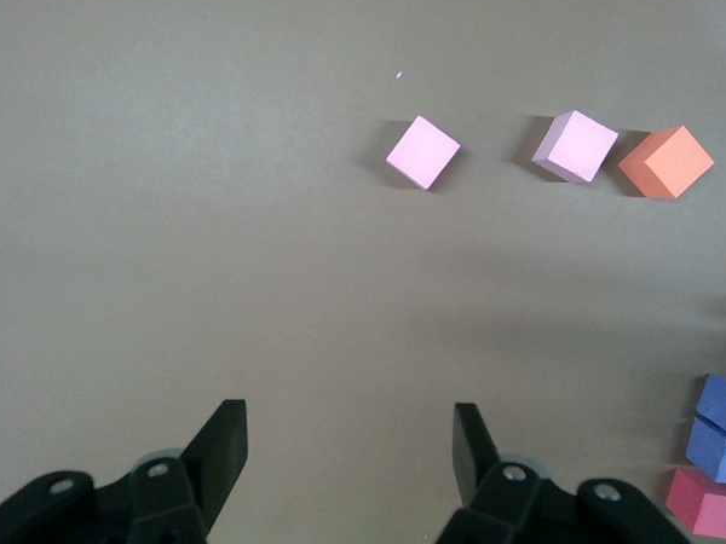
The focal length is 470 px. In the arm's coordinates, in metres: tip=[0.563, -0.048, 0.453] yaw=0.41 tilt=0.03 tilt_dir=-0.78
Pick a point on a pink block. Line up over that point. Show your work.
Pink block: at (425, 150)
Spot straight below the gripper: (367, 265)
Error right in the image ~ 0.069 m
Error up in the image ~ 0.141 m
Image right, in the arm's axes = (cos(yaw), sin(yaw)) = (cos(0.41), sin(0.41)) = (0.917, 0.399)
Image up, in the arm's axes = (-sin(yaw), cos(yaw)) = (-0.399, 0.917)
Move = error right * image right + error up * image up = 0.069 * (0.917, 0.399) + 0.141 * (-0.399, 0.917) = (0.007, 0.157) m
Goal = tip + move = (0.563, -0.048) + (0.007, 0.157) = (0.570, 0.109) m
Distance to move = sqrt(0.007**2 + 0.157**2) = 0.157 m
Lined up before moving (within 0.02 m)? 0.157 >= 0.02, so no
